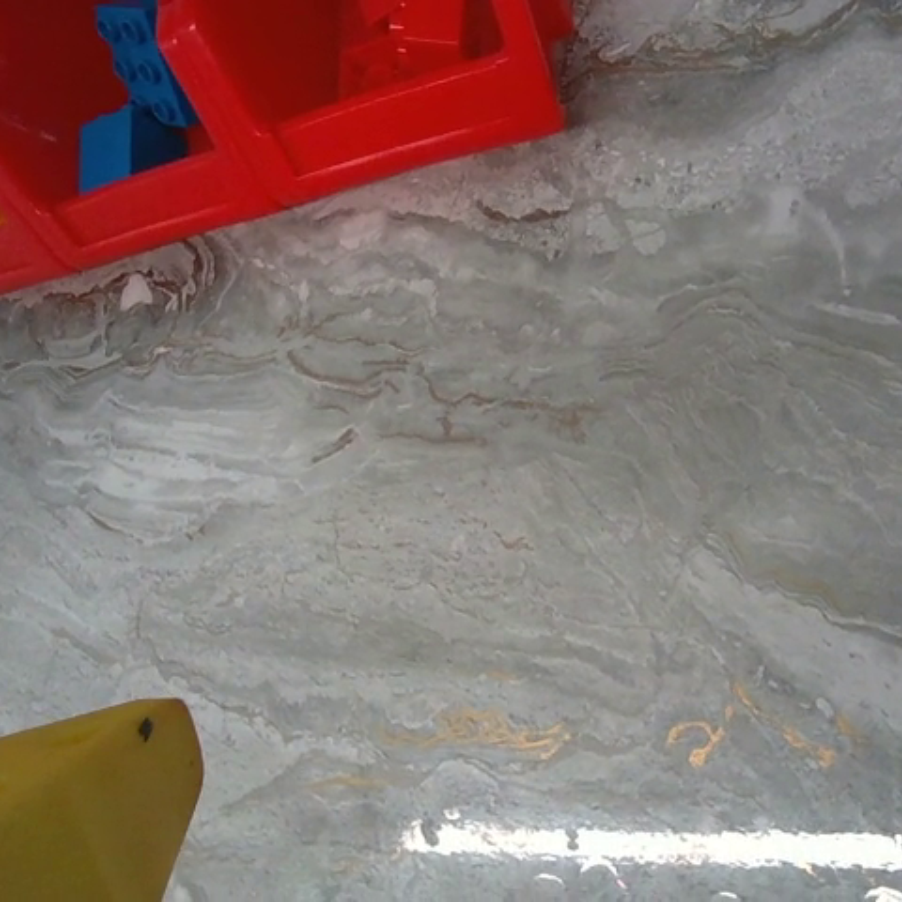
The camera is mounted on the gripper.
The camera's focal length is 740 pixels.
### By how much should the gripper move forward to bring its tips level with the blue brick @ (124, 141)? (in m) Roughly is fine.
0.28 meters

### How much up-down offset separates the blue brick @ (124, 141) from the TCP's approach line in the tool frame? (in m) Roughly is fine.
Up: 0.06 meters

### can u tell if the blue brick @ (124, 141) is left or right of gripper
Left

